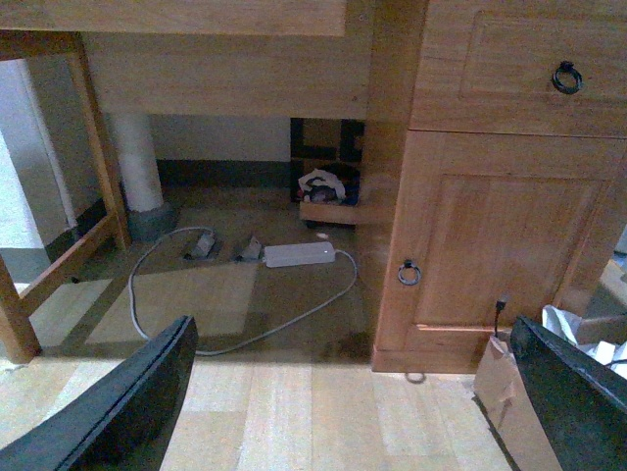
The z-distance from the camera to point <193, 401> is 75.5 centimetres.
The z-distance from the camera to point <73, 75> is 104.3 centimetres.
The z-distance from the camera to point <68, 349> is 85.0 centimetres.
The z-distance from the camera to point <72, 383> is 77.7 centimetres.
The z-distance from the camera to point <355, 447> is 68.0 centimetres.
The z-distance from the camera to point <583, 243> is 66.5 centimetres.
